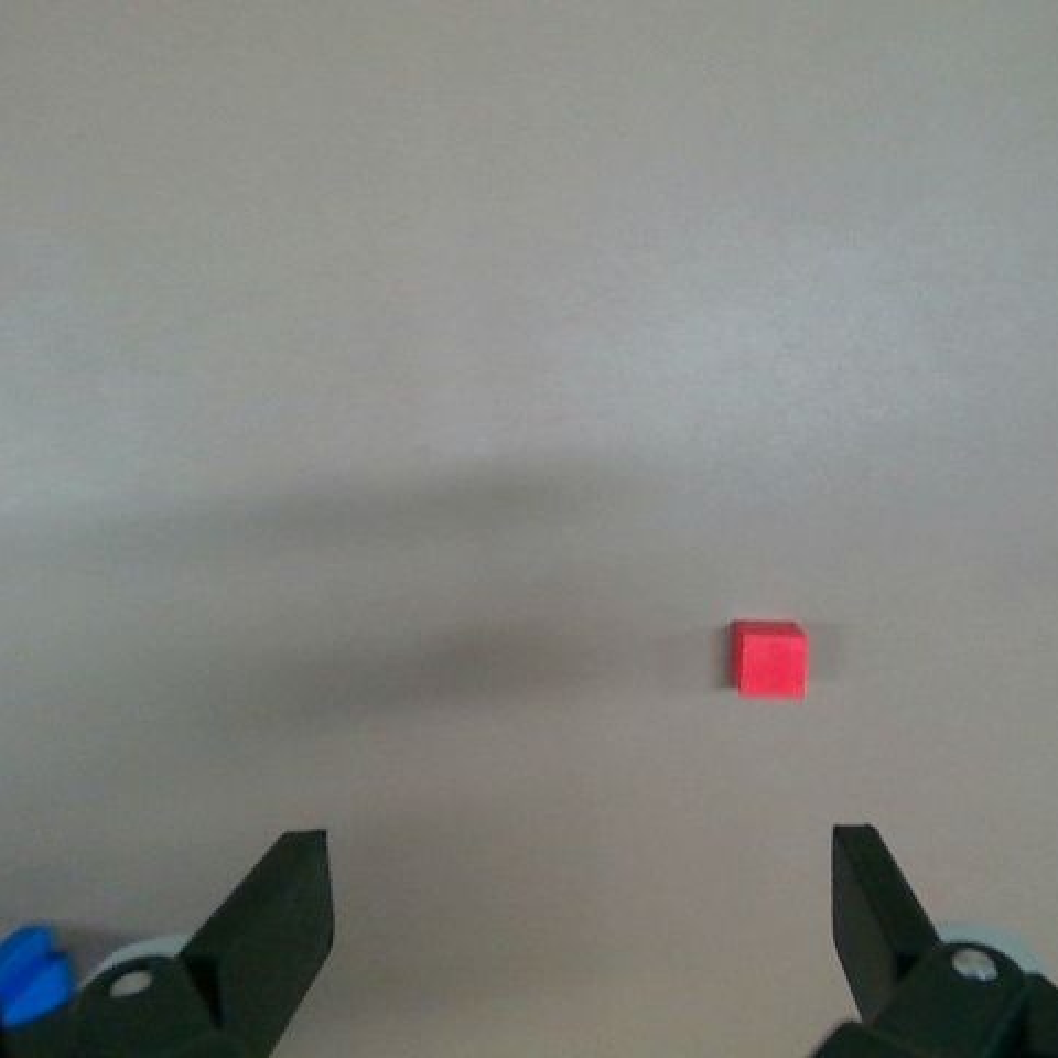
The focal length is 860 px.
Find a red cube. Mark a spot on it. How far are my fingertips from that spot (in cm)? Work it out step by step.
Where the fingertips would meet: pixel (582, 843), depth ≈ 16.4 cm
Red cube: pixel (772, 649), depth ≈ 46.3 cm
Forward = object depth - fingertip depth = 46.3 - 16.4 = 29.9 cm
Right of the fingertips ≈ 8.4 cm
Down from the fingertips ≈ 0.3 cm
Total distance = √(forward² + right² + down²) = √(29.9² + 8.4² + 0.3²) = 31.1 cm
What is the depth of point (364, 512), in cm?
47.5
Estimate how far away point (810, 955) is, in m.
0.519
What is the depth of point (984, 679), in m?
0.496
